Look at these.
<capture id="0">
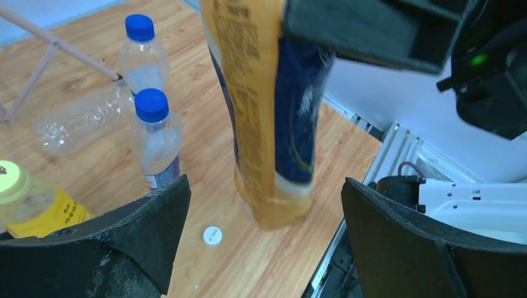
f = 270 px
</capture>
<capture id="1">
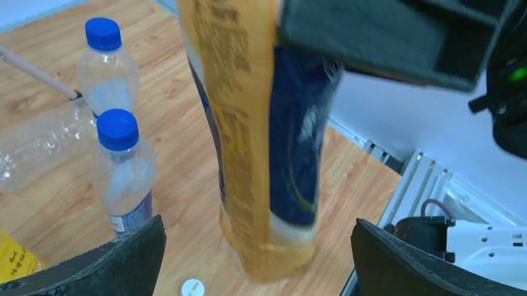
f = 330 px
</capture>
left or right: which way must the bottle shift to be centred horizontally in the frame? Right
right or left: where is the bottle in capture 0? Left
